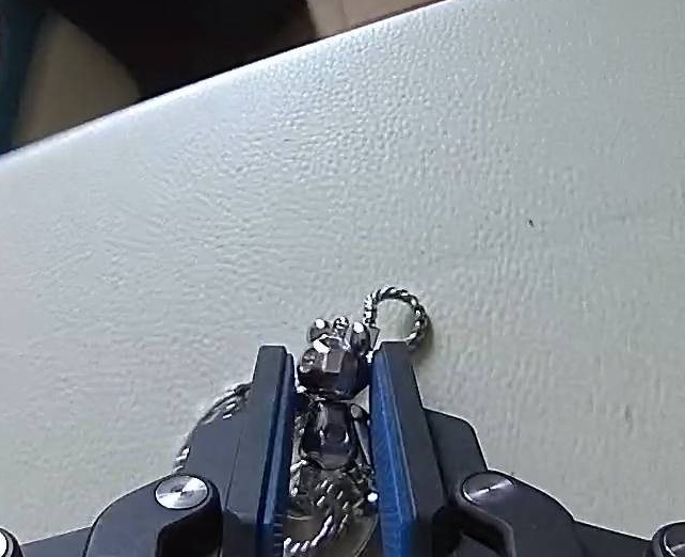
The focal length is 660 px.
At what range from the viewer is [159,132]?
19.6 cm

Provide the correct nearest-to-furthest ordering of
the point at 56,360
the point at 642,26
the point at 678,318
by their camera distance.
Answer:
the point at 678,318
the point at 642,26
the point at 56,360

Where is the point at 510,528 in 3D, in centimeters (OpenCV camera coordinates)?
(2.0, 3.1, 7.4)

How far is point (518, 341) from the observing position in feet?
0.442

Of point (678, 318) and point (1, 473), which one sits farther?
point (1, 473)

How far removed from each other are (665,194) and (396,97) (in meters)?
0.075

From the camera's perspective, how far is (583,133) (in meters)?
0.147

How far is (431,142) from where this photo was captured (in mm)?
161

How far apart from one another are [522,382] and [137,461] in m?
0.093

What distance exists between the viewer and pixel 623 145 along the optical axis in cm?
14.2

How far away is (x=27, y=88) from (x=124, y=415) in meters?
0.489

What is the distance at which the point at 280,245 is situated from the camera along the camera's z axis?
0.164 meters

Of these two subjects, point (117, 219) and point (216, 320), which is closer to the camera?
point (216, 320)

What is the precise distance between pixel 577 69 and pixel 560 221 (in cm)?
4.4

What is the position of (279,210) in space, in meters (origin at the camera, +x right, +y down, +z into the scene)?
(-0.016, -0.017, 0.168)

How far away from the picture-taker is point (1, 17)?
1.647 ft

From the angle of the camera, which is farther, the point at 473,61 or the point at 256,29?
the point at 256,29

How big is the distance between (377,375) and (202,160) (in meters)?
0.100

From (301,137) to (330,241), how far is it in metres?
0.034

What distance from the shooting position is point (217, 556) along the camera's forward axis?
7.4cm

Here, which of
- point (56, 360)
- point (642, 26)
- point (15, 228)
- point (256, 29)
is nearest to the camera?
point (642, 26)

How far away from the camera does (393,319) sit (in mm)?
145

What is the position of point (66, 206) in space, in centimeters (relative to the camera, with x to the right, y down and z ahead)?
(-8.8, -2.1, 19.7)
